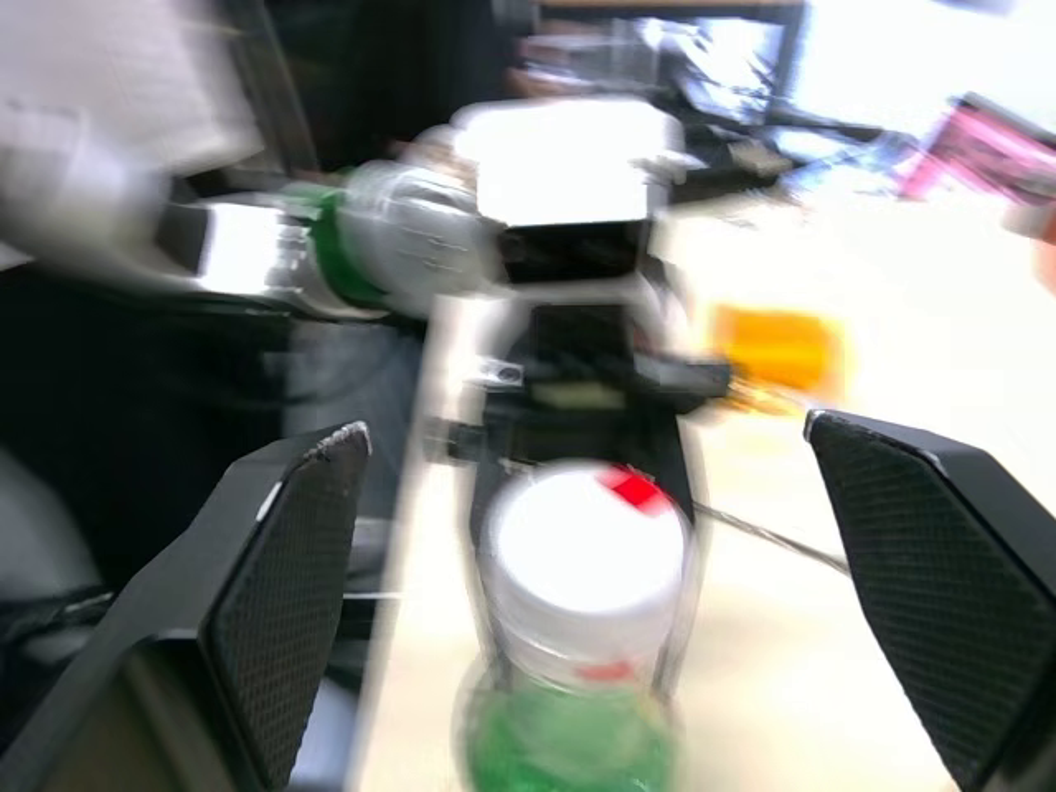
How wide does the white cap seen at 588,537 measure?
1.2 inches
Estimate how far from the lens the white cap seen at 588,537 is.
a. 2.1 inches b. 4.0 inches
b.
